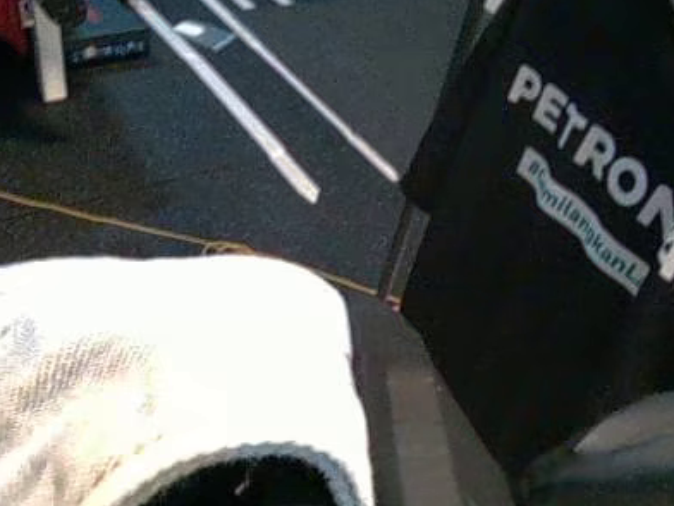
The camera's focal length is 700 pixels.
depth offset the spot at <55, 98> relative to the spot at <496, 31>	29.2 inches
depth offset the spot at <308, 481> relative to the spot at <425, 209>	-26.6 inches
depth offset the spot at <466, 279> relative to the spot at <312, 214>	-24.1 inches
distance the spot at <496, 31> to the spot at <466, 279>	9.3 inches
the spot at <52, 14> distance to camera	41.5 inches
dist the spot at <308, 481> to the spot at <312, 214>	49.5 inches
